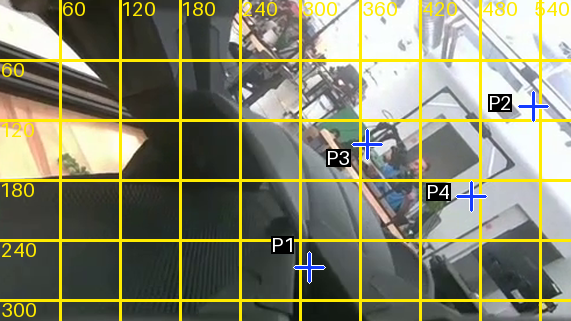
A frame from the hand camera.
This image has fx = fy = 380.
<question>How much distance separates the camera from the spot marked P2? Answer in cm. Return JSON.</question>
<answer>{"result_cm": 360}</answer>
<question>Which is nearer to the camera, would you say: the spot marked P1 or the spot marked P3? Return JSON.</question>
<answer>{"result": "spot marked P1"}</answer>
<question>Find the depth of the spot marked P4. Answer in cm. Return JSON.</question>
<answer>{"result_cm": 345}</answer>
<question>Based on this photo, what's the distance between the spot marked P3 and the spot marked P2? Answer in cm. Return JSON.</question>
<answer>{"result_cm": 155}</answer>
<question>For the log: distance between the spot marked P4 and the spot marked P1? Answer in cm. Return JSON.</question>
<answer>{"result_cm": 376}</answer>
